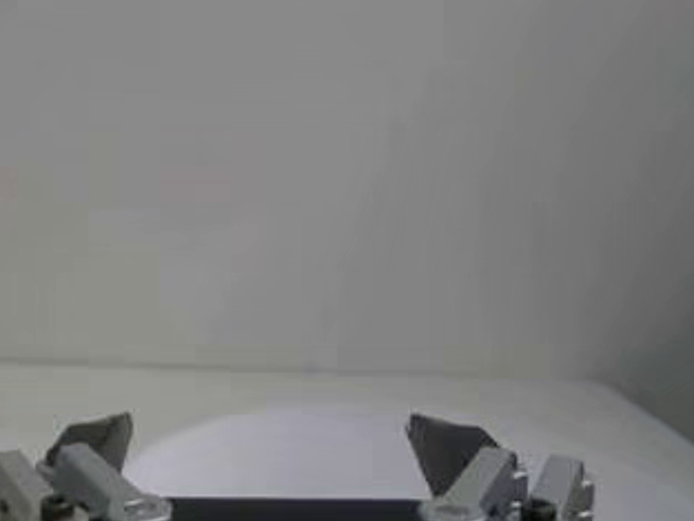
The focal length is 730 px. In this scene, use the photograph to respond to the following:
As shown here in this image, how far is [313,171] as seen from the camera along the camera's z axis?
671mm

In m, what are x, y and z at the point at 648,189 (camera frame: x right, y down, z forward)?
(0.274, -0.066, 0.716)

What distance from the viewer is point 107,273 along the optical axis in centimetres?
66.4

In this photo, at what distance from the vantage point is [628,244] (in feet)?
2.374

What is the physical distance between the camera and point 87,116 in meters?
0.639

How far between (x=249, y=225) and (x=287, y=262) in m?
0.050

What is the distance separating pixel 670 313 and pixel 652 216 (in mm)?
97

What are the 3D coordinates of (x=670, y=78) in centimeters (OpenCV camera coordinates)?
(28.6, -16.3, 69.8)

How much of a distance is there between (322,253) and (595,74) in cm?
29.2

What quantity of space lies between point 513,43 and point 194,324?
388 mm

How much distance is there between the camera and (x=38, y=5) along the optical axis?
24.34 inches

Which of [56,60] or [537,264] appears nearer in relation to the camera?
[56,60]

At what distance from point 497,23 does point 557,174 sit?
14.7 cm

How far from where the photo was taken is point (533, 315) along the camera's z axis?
0.725 m

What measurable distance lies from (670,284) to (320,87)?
38.1 cm

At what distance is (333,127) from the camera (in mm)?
666

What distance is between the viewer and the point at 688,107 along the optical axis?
0.706 m

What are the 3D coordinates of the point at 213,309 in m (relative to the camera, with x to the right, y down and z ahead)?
(-0.128, 0.046, 0.682)

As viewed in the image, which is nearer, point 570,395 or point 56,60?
point 56,60

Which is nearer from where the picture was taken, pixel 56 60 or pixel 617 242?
pixel 56 60

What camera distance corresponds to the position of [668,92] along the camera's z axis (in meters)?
0.701
